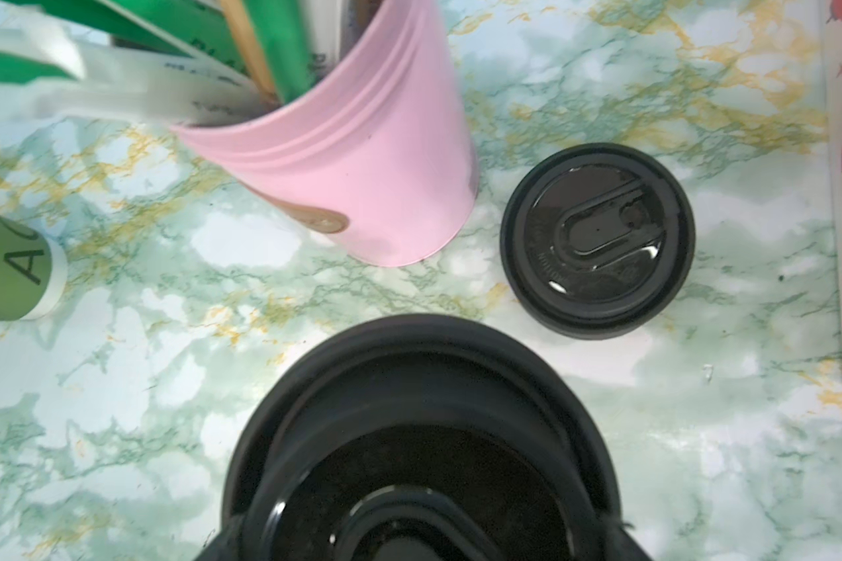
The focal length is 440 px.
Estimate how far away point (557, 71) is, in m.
0.265
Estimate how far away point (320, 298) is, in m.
0.274
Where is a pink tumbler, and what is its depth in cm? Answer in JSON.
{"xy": [360, 158], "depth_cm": 15.6}
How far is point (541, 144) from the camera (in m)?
0.260
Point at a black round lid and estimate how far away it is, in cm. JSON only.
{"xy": [598, 216], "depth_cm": 20.2}
